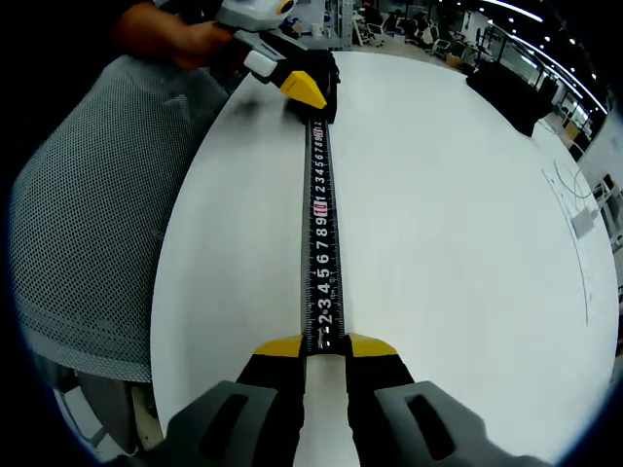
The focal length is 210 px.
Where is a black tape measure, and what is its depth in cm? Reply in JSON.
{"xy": [323, 271], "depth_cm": 12.9}
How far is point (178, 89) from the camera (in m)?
0.190
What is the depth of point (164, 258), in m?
0.154
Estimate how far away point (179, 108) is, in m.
0.201
